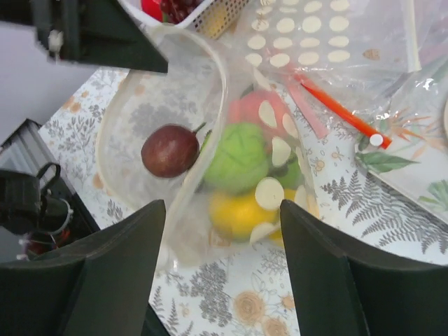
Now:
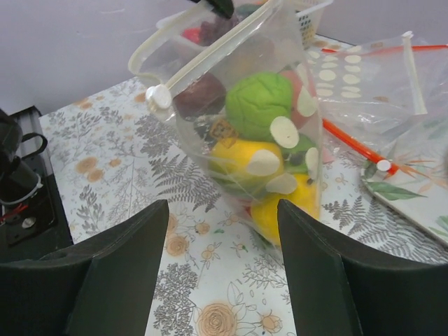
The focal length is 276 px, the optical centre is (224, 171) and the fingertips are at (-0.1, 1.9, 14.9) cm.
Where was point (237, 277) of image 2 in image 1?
[257, 268]
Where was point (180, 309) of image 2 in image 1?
[218, 301]
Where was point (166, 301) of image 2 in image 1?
[206, 296]
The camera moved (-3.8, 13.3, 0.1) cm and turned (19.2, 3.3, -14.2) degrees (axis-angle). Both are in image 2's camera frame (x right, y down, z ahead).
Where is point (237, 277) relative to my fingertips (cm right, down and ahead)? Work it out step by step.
Same point in image 1: (257, 268)
Lens distortion: small
With the camera's turn undone = (257, 268) rotated by (-19.2, -3.3, 14.2) degrees = (203, 394)
Shift in y = 394 - 277 = 117 px
Pixels from centre = 394 - 171 = 223 px
Depth = (focal length * move down - pixels from centre * move ahead) / shift = (276 * 13.3 - 223 * 0.1) / 117 = (3670.8 - 22.3) / 117 = 3648.5 / 117 = 31.2 cm
Right of the camera = (x - centre x) * depth / focal length = (237 - 224) * 31.2 / 276 = 1.5 cm
Down from the camera = (y - centre y) * depth / focal length = (277 - 171) * 31.2 / 276 = 12.0 cm
From the fingertips = (right, down, depth) - fingertips = (1.5, 12.0, 31.2) - (-0.1, 1.9, 14.9) = (1.6, 10.1, 16.3) cm
Between the fingers? no
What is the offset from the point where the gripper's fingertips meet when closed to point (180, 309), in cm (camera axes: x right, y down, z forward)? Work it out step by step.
Same point in image 1: (218, 301)
Lens distortion: small
With the camera's turn undone = (218, 301) rotated by (-19.2, -3.3, 14.2) degrees = (144, 432)
Shift in y = 432 - 309 = 123 px
Pixels from centre = 432 - 171 = 261 px
Depth = (focal length * move down - pixels from centre * move ahead) / shift = (276 * 13.3 - 261 * 0.1) / 123 = (3670.8 - 26.1) / 123 = 3644.7 / 123 = 29.6 cm
Right of the camera ~ -4.7 cm
Down from the camera ~ 15.0 cm
From the fingertips = (right, down, depth) - fingertips = (-4.7, 15.0, 29.6) - (-0.1, 1.9, 14.9) = (-4.6, 13.1, 14.7) cm
Between the fingers? no
